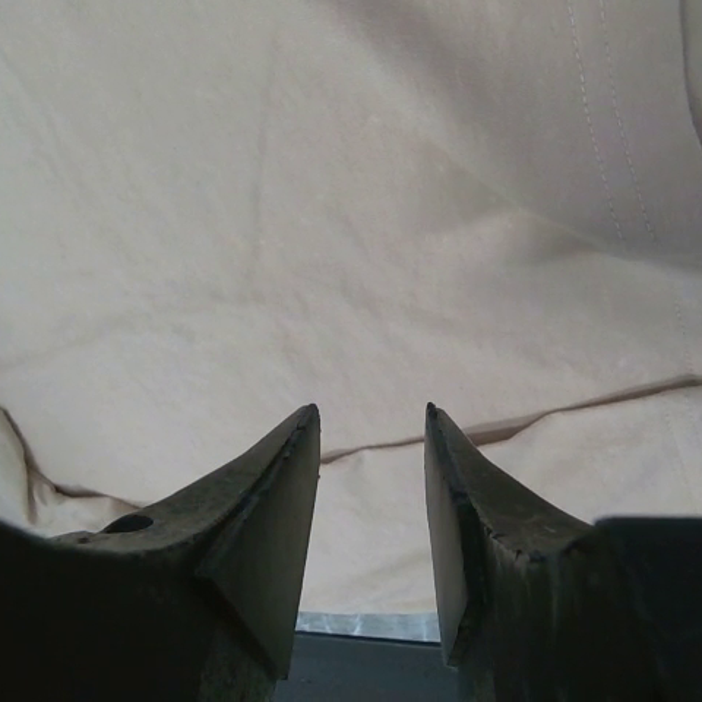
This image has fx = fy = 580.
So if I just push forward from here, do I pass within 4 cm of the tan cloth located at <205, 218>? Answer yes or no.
no
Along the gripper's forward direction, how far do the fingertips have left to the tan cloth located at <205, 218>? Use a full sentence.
Measured along the approach axis, the fingertips are short of the tan cloth located at <205, 218> by 0.082 m.
